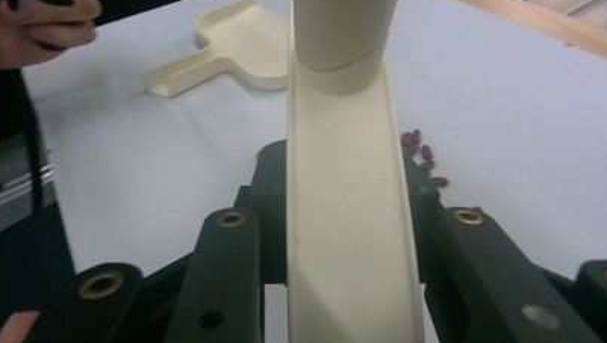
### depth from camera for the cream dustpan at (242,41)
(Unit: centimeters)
38.9 centimeters

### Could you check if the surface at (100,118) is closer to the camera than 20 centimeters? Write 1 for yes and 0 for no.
0

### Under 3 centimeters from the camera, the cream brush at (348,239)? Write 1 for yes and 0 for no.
0

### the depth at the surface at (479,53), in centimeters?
34.5 centimeters

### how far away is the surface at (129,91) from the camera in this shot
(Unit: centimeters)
34.5 centimeters

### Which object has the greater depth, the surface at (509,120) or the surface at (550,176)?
The surface at (509,120)

